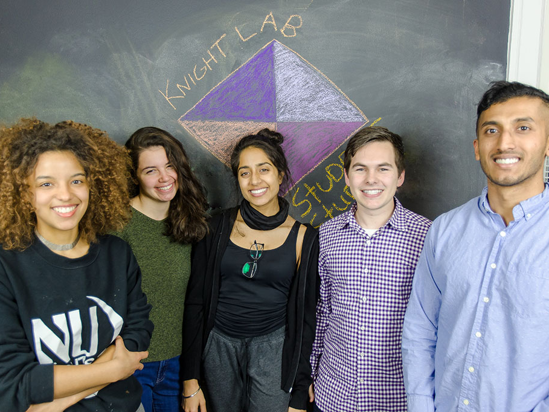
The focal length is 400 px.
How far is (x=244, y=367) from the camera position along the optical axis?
1.59m

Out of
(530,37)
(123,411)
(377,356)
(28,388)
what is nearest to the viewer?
(28,388)

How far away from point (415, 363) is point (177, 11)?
1.79m

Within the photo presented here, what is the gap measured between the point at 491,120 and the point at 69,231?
1.29 meters

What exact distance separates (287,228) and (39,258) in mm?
922

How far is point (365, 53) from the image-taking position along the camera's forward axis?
1.86 m

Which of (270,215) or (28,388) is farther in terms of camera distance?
(270,215)

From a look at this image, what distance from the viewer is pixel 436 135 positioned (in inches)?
74.4

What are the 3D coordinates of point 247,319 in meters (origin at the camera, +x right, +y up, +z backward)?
(-0.11, -0.45, -1.58)

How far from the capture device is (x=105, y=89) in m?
1.92

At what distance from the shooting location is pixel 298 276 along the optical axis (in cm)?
159

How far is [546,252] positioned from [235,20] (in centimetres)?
156

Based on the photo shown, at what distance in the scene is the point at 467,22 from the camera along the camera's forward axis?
6.00 feet

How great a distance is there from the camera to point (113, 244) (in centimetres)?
128

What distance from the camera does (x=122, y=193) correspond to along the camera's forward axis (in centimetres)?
140

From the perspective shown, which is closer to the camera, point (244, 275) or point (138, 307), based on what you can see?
point (138, 307)

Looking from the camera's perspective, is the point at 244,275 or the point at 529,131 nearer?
the point at 529,131

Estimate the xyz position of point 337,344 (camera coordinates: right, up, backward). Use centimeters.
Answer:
(24, -53, -151)

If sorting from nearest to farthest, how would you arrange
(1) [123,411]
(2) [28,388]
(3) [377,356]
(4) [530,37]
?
(2) [28,388], (1) [123,411], (3) [377,356], (4) [530,37]

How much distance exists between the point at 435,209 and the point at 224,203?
1.03 meters

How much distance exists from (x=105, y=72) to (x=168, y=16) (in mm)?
412

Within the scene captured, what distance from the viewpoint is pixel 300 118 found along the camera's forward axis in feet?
6.23

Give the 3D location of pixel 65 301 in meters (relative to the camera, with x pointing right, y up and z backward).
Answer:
(-0.59, -0.27, -1.10)
